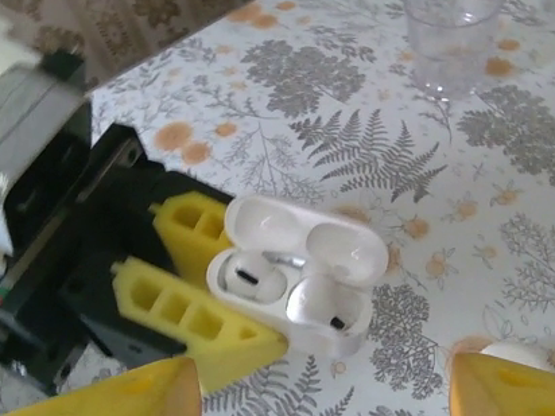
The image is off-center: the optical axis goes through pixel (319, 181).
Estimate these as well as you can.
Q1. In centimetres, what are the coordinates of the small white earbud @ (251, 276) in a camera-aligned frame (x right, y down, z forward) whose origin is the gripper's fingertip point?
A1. (-2.4, -0.4, 8.3)

